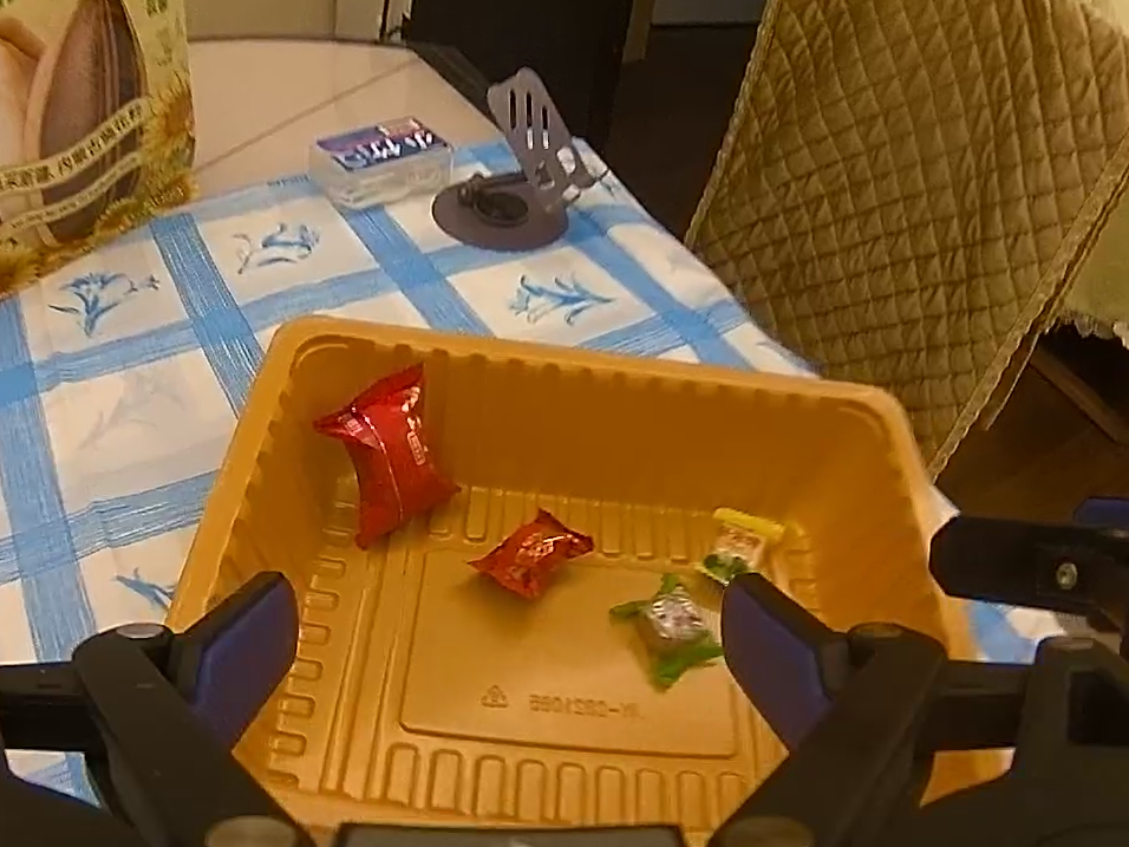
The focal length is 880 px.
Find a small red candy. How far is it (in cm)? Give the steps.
Position in the image: (399, 481)
Edge pixels: (365, 390), (411, 517)
Span in pixels = √((411 - 365)² + (517 - 390)²) = 135 px
Physical span ≈ 5.6 cm
Distance from the camera = focal length × physical span / span in pixels = 880 × 5.6 / 135 = 36.5 cm
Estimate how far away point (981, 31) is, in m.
0.683
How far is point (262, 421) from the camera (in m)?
0.324
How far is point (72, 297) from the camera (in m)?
0.463
